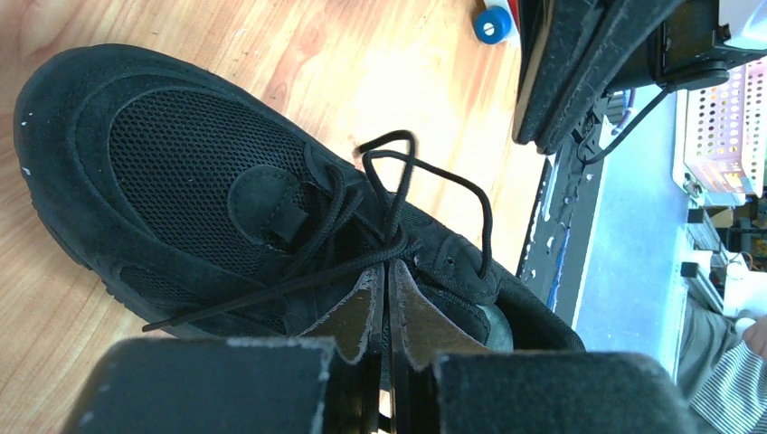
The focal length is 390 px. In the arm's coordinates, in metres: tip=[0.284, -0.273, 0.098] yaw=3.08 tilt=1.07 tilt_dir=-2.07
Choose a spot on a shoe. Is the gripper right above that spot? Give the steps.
Shoe: pixel (227, 225)
Where the gripper would land: (289, 254)
Gap right in the picture: about -0.053 m
Gap up in the picture: about 0.015 m
Picture right, in the arm's axes = (cos(yaw), sin(yaw)) = (cos(3.08), sin(3.08)) = (-0.998, 0.062)
Picture up, in the arm's axes = (-sin(yaw), cos(yaw)) = (-0.062, -0.998)
Move = gap right * picture right + gap up * picture up = -0.053 * (-0.998, 0.062) + 0.015 * (-0.062, -0.998) = (0.052, -0.018) m
New position = tip + move = (0.284, -0.273) + (0.052, -0.018) = (0.336, -0.291) m
Distance to move = sqrt(0.052^2 + (-0.018)^2) = 0.055 m
Lined up (within 0.02 m)? 0.055 >= 0.02, so no
